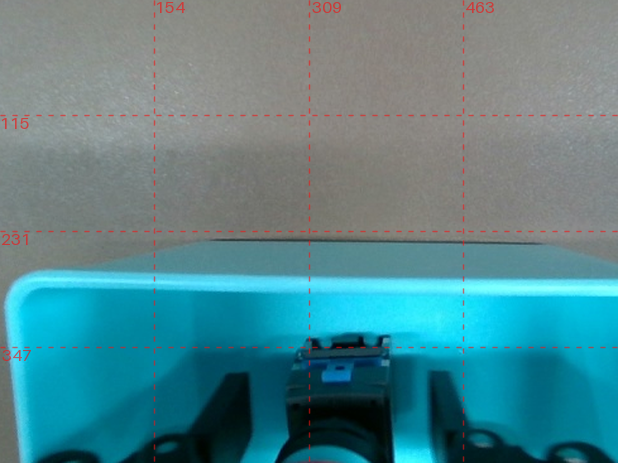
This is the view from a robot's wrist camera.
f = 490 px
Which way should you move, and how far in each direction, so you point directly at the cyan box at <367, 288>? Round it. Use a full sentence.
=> To aim the arm at the cyan box at <367, 288>, jog it 0.01 m to the right and 0.05 m up.
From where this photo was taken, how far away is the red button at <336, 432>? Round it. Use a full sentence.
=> The red button at <336, 432> is at a depth of 0.11 m.
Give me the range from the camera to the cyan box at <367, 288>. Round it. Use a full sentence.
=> The camera sees the cyan box at <367, 288> at a depth of 0.09 m.
